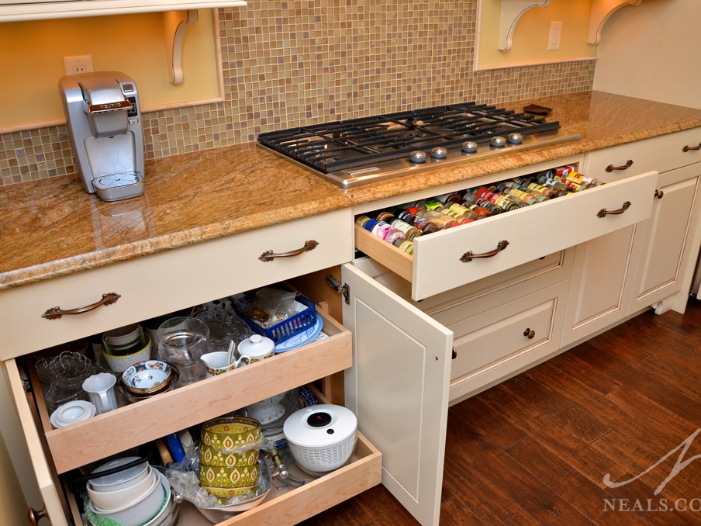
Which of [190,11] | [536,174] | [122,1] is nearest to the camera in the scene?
[122,1]

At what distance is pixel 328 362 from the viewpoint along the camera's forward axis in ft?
4.79

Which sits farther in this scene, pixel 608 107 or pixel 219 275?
pixel 608 107

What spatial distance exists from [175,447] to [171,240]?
0.58m

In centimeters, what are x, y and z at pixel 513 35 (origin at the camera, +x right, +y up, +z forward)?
(64, 89, 233)

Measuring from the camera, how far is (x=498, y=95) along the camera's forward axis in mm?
2390

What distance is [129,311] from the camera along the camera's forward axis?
1.24 metres

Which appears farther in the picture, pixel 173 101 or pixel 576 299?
pixel 576 299

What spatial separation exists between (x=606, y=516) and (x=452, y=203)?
916 mm

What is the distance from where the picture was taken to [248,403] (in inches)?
53.8

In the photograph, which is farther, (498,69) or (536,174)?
(498,69)

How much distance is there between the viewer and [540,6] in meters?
2.24

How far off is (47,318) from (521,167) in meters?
1.28

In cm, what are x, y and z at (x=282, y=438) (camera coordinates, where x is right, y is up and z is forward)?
(-19, -48, 162)

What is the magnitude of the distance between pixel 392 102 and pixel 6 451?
1.59 m

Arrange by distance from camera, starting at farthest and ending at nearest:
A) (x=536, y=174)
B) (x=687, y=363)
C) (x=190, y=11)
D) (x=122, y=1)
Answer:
(x=687, y=363), (x=536, y=174), (x=190, y=11), (x=122, y=1)

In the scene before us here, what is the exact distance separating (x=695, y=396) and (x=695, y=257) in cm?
67

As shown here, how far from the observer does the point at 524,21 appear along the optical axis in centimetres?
234

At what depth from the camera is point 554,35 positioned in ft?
8.05

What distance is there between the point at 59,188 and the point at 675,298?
237cm

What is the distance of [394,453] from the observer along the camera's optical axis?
4.82 feet

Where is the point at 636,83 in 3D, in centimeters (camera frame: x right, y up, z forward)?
(118, 74, 246)

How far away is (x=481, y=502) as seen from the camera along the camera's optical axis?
1.60 metres
